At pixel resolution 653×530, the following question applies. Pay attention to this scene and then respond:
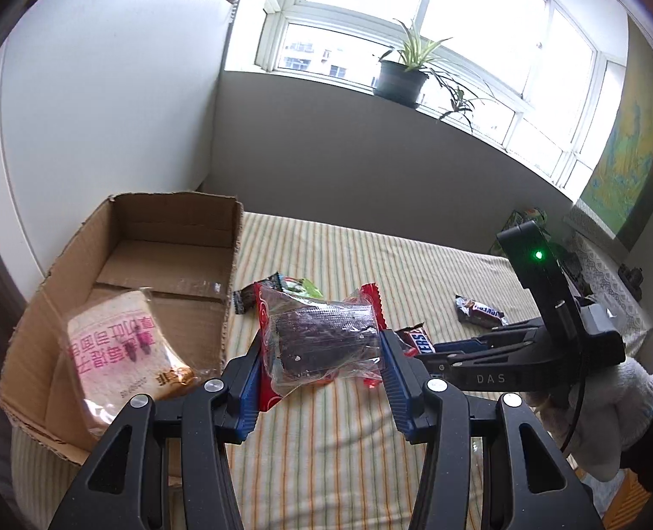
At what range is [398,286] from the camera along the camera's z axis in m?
0.311

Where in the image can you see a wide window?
[437,39]

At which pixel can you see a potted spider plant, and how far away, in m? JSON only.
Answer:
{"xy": [405, 76], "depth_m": 0.556}

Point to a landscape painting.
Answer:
[621, 155]

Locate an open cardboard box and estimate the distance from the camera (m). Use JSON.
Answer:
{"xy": [130, 240], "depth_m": 0.250}

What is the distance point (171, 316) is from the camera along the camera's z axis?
199 millimetres

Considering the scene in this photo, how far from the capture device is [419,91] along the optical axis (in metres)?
0.603

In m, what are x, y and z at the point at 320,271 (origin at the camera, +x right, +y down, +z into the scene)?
(-0.006, 0.007, 0.298)

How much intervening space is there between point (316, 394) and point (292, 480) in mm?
73

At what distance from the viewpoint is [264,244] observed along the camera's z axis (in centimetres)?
30.9

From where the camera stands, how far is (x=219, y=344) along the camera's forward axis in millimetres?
198

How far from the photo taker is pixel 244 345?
0.206 m

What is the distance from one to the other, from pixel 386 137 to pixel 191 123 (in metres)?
0.514

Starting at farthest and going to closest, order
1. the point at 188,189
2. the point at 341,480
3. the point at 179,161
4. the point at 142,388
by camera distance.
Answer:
the point at 188,189 → the point at 179,161 → the point at 341,480 → the point at 142,388

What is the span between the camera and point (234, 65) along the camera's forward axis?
564 millimetres

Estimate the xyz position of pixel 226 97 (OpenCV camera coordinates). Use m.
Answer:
(-0.265, -0.450, 0.562)

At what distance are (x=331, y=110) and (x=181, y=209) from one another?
53.5 centimetres

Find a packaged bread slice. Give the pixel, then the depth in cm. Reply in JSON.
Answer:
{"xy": [117, 351], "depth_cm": 12.2}

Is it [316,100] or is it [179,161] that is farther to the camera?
[316,100]

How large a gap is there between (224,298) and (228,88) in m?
0.612

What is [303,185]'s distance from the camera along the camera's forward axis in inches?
29.82
